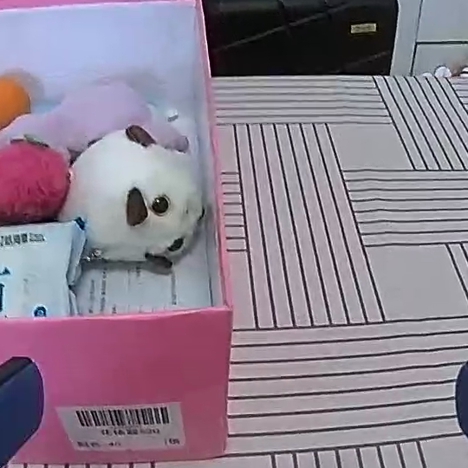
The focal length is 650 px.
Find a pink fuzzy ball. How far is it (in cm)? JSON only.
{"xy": [19, 180], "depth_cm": 31.6}
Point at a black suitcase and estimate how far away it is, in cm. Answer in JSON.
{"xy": [301, 22], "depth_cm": 101.4}
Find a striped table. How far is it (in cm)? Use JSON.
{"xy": [457, 217], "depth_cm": 41.5}
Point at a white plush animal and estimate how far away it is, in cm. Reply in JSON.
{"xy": [136, 200], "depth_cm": 32.1}
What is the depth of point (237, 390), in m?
0.313
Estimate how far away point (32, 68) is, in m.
0.442
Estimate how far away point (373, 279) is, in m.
0.371
